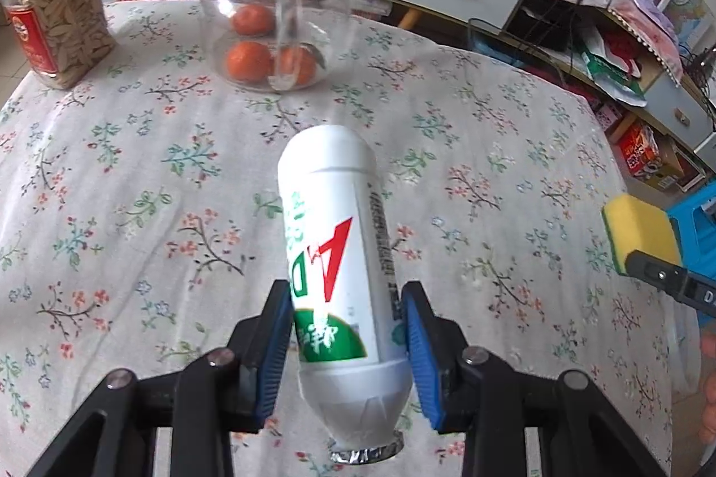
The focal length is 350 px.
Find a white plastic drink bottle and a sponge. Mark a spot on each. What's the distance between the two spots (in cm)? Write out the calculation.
White plastic drink bottle: at (354, 363), depth ≈ 9.2 cm
Sponge: at (636, 225), depth ≈ 18.8 cm
Gap across the image ≈ 21.3 cm
Depth gap = 18.8 - 9.2 = 9.6 cm
Total distance = √(gap across the image² + depth gap²) = √(21.3² + 9.6²) = 23.4 cm
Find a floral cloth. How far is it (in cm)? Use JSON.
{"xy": [121, 202], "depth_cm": 20.8}
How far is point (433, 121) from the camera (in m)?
0.32
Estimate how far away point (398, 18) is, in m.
0.81
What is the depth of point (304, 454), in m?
0.16
